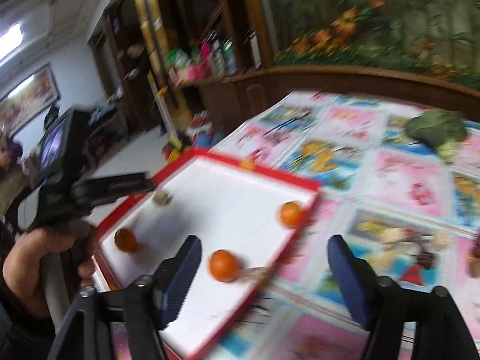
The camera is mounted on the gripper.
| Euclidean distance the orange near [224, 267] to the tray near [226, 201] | 12.0 cm |
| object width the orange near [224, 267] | 3.3 cm |
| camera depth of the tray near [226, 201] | 29.5 cm |
